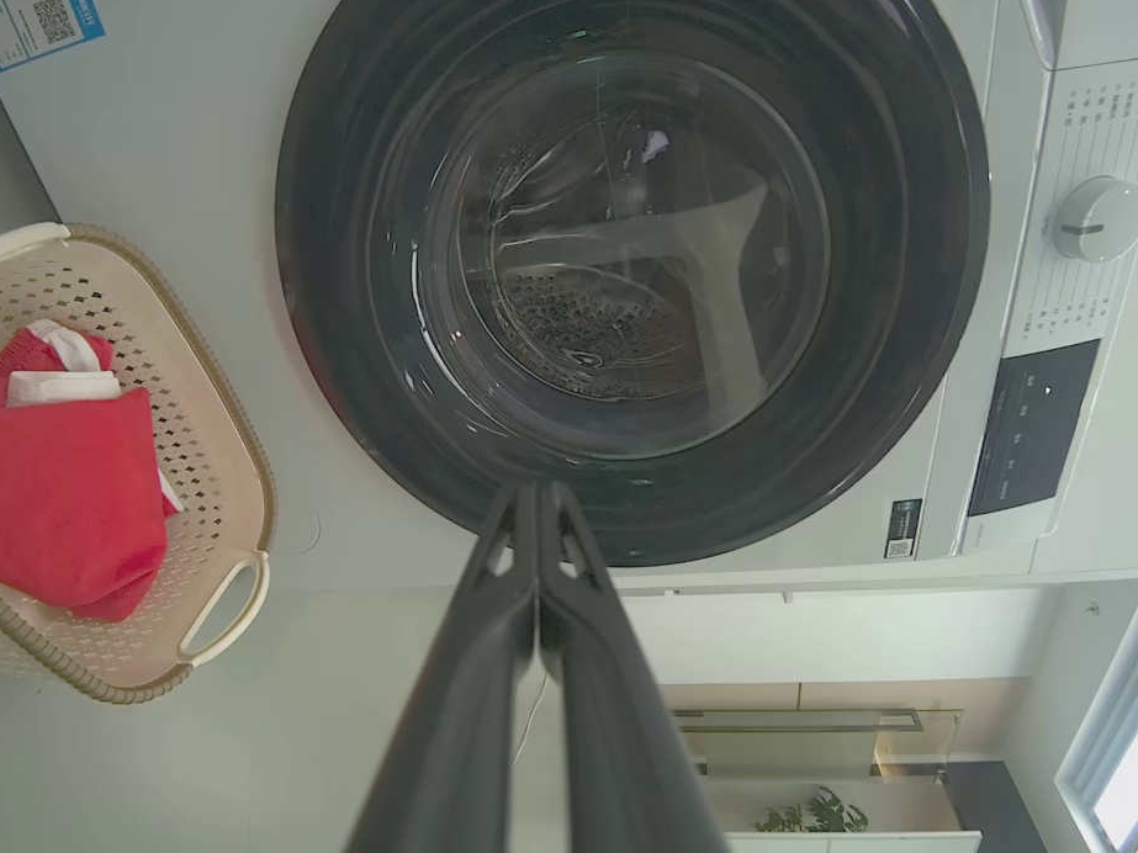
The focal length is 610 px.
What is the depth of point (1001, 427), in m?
0.380
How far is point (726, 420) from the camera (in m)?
0.400
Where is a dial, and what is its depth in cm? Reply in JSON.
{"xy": [1102, 216], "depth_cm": 30.0}
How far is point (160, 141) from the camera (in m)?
0.318
